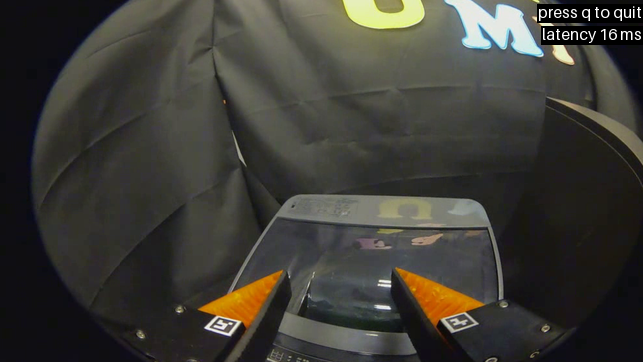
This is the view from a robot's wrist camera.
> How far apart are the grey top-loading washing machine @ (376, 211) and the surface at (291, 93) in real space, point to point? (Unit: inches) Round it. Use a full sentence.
The direct distance between the grey top-loading washing machine @ (376, 211) and the surface at (291, 93) works out to 22 inches.
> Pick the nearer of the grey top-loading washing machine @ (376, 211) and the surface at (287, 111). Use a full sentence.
Between the grey top-loading washing machine @ (376, 211) and the surface at (287, 111), the one that comes first in depth is the grey top-loading washing machine @ (376, 211).
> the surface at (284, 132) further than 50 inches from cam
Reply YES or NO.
NO
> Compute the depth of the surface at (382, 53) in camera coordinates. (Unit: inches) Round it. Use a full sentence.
From the viewpoint of this photo, the surface at (382, 53) is 22 inches away.
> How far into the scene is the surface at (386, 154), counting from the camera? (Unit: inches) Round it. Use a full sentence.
From where the picture was taken, the surface at (386, 154) is about 28 inches away.
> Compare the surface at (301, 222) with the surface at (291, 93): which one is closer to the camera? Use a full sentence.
Comparing how far the surface at (301, 222) and the surface at (291, 93) are from the camera, the nearer is the surface at (301, 222).
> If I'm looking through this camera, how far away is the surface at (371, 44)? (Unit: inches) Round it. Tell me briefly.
The surface at (371, 44) sits 22 inches from the camera.
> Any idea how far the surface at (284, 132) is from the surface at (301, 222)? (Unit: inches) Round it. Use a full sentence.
The straight-line distance between the surface at (284, 132) and the surface at (301, 222) is 18 inches.
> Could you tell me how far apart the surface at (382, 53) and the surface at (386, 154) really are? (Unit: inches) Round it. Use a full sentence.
Between the surface at (382, 53) and the surface at (386, 154), the distance is 16 inches.
